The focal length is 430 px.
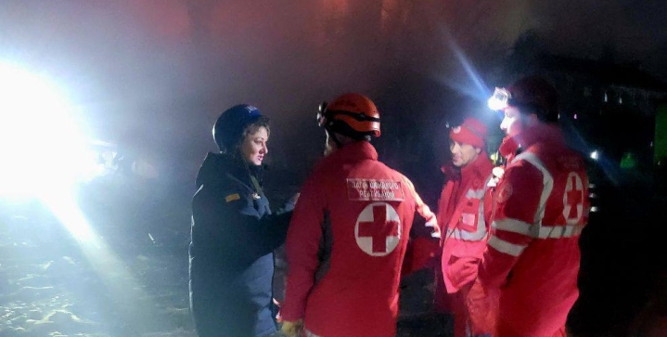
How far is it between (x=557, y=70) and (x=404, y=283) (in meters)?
25.1

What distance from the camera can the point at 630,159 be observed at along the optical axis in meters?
22.4

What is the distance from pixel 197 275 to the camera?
2.47 meters

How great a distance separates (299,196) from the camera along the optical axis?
7.59ft

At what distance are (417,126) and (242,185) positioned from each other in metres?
24.6

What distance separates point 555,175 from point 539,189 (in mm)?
140

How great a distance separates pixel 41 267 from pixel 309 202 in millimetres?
6931

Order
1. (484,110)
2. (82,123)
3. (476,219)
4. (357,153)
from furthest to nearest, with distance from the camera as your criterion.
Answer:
(484,110) > (82,123) > (476,219) > (357,153)

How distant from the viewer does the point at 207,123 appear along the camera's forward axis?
20.0 meters

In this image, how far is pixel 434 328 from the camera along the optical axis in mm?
4926

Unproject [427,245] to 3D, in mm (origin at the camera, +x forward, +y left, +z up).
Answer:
(2582, -569, -467)

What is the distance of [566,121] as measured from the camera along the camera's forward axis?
24065 millimetres

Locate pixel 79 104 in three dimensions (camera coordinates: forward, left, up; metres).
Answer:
(17.54, 9.88, 2.47)

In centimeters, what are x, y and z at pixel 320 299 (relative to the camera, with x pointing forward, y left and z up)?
(220, 6, -67)

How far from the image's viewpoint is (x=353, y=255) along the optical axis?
84.3 inches

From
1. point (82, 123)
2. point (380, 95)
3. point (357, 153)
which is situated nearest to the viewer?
point (357, 153)

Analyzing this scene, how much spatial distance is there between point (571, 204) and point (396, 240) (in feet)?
3.51

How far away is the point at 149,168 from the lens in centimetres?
1806

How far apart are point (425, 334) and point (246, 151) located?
3.26m

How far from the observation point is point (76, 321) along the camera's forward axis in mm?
5205

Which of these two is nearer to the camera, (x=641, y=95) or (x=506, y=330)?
(x=506, y=330)

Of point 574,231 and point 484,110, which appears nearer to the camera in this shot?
point 574,231
